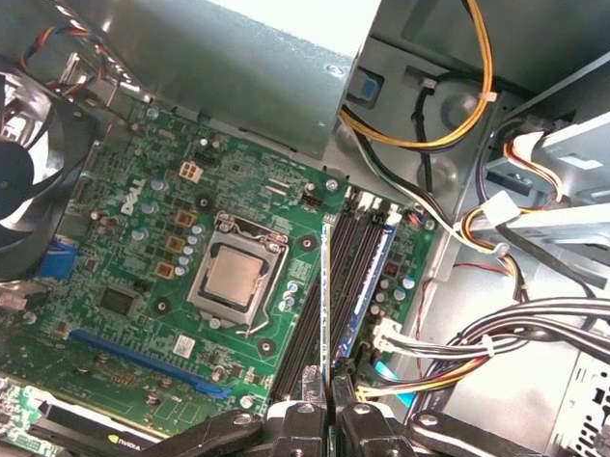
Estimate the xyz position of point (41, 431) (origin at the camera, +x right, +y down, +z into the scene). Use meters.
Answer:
(-0.168, 0.130, 0.239)

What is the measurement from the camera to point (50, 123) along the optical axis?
0.187 m

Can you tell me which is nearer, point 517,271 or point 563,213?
point 563,213

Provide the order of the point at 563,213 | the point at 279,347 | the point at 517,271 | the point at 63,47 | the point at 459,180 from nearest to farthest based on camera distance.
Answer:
1. the point at 563,213
2. the point at 63,47
3. the point at 517,271
4. the point at 279,347
5. the point at 459,180

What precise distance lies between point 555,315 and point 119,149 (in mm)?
286

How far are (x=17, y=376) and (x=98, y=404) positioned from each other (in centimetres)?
4.1

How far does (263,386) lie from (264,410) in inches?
0.60

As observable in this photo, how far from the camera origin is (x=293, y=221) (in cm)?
26.2

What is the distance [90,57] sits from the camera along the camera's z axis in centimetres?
21.5

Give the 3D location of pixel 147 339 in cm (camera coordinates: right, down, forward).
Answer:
(-10.6, 7.5, 25.4)

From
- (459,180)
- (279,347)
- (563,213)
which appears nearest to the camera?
(563,213)

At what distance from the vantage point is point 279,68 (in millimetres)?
153

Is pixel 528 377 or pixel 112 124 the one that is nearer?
pixel 112 124

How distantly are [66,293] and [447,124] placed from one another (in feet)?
0.958

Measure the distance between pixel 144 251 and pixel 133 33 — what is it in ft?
0.446

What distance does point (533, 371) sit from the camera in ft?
0.930

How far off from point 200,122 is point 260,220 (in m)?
0.083

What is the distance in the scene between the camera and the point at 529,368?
11.17 inches

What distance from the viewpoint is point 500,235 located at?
0.223 meters

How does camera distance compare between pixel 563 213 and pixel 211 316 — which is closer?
pixel 563 213

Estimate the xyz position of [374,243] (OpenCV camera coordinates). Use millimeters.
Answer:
(46, 10, 253)

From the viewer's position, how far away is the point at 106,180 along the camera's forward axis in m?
0.258

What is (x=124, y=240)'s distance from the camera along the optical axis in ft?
0.842
